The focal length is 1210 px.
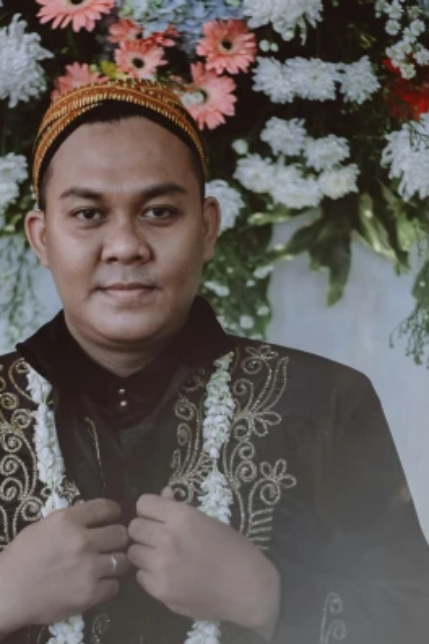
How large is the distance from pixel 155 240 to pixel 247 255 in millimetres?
377

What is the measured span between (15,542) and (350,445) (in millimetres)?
433

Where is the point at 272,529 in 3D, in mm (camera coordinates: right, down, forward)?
(69, 249, 1437)

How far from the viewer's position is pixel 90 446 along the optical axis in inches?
57.2

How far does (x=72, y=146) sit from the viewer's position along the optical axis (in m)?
1.47

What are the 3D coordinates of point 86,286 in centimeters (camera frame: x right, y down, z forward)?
(-15, -4, 146)

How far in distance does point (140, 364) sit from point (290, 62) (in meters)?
0.58

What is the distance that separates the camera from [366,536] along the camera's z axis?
4.84 ft

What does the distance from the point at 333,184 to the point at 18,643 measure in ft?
2.73

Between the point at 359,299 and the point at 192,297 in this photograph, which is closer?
the point at 192,297

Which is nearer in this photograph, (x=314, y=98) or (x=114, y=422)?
(x=114, y=422)

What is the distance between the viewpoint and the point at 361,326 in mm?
1774

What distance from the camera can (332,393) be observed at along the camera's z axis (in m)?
1.53

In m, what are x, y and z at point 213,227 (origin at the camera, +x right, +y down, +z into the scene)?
(0.00, -0.12, 1.55)

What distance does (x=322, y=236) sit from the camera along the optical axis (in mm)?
1828

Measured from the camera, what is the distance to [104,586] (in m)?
1.37

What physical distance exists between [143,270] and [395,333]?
479mm

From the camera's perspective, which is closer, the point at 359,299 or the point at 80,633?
the point at 80,633

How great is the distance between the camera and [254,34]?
184 centimetres

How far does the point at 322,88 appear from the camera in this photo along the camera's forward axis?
1825 mm

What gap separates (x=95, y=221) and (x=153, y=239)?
2.9 inches
